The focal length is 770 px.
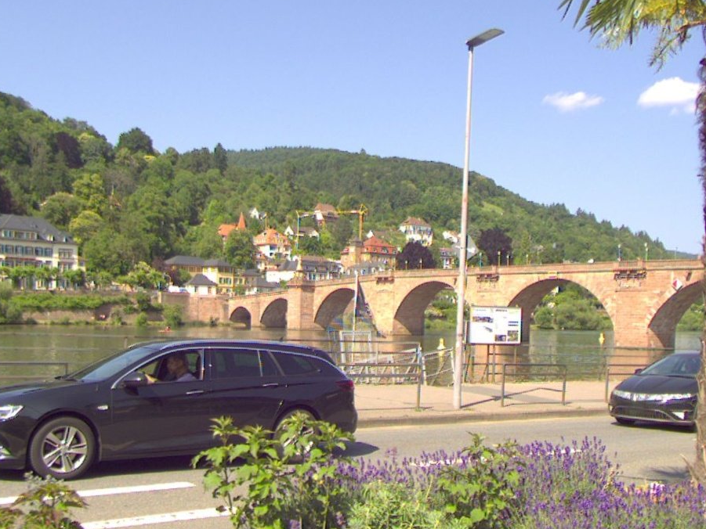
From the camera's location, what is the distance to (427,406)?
48.9 feet

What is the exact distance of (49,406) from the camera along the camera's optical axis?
7.79 meters

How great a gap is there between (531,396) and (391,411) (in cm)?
496

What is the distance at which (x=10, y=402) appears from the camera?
24.5 ft

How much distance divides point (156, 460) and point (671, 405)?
9781mm

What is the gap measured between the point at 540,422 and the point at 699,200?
9340 mm

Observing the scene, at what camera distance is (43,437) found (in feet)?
24.8

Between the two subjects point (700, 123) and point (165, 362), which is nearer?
point (700, 123)

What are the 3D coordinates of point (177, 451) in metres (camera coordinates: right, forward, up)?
(-2.18, 9.27, -2.23)

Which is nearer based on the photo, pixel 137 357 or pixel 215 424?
pixel 215 424

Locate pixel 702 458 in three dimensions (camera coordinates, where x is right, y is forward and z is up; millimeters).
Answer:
(2286, 5175, -1236)

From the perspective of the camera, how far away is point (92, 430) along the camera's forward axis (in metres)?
8.00

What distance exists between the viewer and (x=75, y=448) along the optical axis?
25.3ft

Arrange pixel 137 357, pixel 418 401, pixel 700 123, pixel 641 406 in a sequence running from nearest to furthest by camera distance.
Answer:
pixel 700 123 → pixel 137 357 → pixel 641 406 → pixel 418 401

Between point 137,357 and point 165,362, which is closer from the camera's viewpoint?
point 137,357

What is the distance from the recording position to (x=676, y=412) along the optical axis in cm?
1414

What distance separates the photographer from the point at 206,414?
3.98 metres

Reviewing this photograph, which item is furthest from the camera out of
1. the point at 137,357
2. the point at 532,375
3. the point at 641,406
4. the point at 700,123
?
the point at 532,375

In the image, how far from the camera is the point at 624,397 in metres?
14.8

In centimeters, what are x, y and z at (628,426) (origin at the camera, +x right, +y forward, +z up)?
(479, 1367, -274)

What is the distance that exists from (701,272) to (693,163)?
0.71 metres

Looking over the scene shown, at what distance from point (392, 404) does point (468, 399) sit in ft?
7.56

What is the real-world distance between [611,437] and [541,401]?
4.62m
